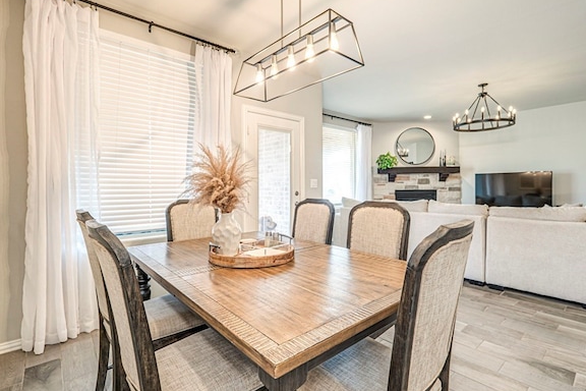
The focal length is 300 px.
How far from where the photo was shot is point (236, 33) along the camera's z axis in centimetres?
295

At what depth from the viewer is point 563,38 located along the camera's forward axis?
3.00m

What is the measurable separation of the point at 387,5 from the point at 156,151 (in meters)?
2.39

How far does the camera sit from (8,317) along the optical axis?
6.99 feet

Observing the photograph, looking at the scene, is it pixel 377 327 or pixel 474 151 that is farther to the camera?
pixel 474 151

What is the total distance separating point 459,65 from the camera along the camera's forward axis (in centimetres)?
372

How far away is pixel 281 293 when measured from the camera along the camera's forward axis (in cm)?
117

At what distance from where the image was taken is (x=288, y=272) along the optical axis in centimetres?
145

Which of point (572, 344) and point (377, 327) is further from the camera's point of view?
point (572, 344)

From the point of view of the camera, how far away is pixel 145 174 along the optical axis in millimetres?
2714

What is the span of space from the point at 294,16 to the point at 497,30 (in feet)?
6.50

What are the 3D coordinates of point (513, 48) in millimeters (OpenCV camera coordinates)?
(2405, -1609, 3225)

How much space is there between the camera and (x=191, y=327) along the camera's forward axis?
4.97 ft

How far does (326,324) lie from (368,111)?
569cm

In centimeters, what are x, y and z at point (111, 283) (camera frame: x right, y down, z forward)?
(-58, 28, 97)

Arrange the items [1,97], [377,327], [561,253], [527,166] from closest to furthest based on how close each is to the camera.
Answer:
1. [377,327]
2. [1,97]
3. [561,253]
4. [527,166]

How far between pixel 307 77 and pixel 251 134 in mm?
1304

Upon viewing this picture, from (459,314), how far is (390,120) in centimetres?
506

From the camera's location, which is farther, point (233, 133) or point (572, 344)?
point (233, 133)

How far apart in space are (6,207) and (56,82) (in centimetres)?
94

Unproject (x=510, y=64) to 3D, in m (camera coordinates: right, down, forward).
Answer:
(2.70, -1.63, 3.67)

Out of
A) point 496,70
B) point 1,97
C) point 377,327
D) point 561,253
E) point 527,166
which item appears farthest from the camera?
point 527,166

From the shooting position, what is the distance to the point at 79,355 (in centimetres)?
206
